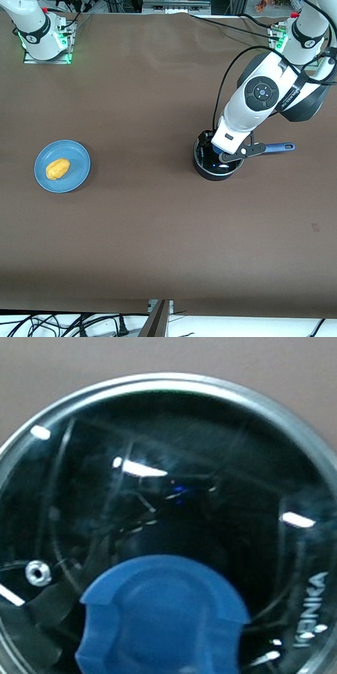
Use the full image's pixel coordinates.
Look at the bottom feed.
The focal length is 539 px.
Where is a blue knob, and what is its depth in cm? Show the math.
Position in the image: (160, 634)
Edge pixels: (83, 627), (239, 643)
Apparent size = sqrt((239 - 83)^2 + (643 - 627)^2) = 157 px
Actual size: about 5.6 cm
Distance from the camera = focal length * actual size / apparent size = 539 * 5.6 / 157 = 19.2 cm
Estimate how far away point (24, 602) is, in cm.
23.4
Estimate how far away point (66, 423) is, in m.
0.212
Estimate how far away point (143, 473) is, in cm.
22.2
